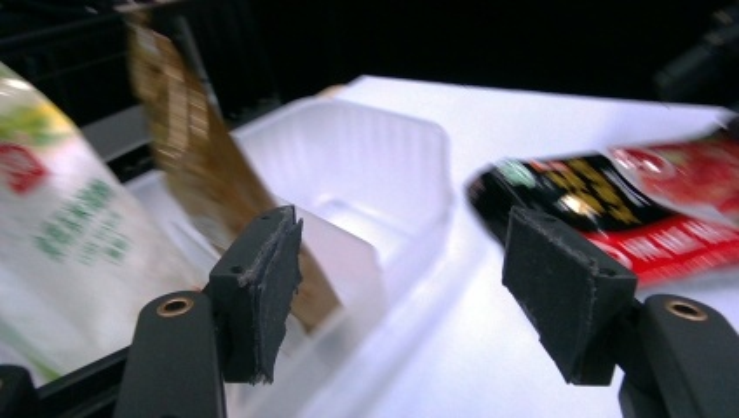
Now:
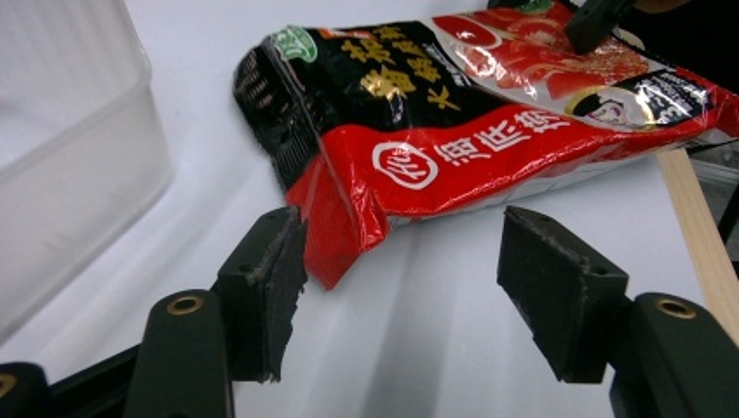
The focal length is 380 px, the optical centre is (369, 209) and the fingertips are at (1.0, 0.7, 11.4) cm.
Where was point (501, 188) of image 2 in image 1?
[675, 273]
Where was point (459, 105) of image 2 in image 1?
[640, 220]
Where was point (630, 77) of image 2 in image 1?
out of view
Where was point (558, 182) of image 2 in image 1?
[727, 274]
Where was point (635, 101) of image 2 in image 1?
out of view
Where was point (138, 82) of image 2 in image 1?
[442, 208]
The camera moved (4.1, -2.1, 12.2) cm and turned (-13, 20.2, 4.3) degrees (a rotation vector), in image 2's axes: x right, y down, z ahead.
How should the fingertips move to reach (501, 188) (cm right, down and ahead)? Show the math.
Same point in image 1: (675, 273)
Lens distortion: small
Corrected for the turn = (675, 273) rotated by (13, -20.2, -4.3) degrees = (496, 167)
Shift in y = 167 − 188 = -21 px
Pixels from centre = 167 − 209 = -42 px
Depth = (focal length × move down − pixels from centre × move ahead) / shift = (380 × (-2.1) − (-42) × 12.2) / (-21) = (-798 − (-512.4)) / (-21) = -285.6 / (-21) = 13.6 cm
Right of the camera = (x − centre x) × depth / focal length = (501 − 369) × 13.6 / 380 = 4.7 cm
Down from the camera = (y − centre y) × depth / focal length = (188 − 209) × 13.6 / 380 = -0.8 cm
From the fingertips = (right, down, depth) − fingertips = (4.7, -0.8, 13.6) − (1.0, 0.7, 11.4) = (3.7, -1.5, 2.2) cm
Between the fingers? no
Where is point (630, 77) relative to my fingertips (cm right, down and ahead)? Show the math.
Same point in image 1: out of view, so can't triangulate
Depth ≈ 18.6 cm
Right of the camera = (x − centre x) × depth / focal length = (630 − 369) × 18.6 / 380 = 12.8 cm
Down from the camera = (y − centre y) × depth / focal length = (77 − 209) × 18.6 / 380 = -6.5 cm
From the fingertips = (right, down, depth) − fingertips = (12.8, -6.5, 18.6) − (1.0, 0.7, 11.4) = (11.8, -7.2, 7.2) cm
Between the fingers? no
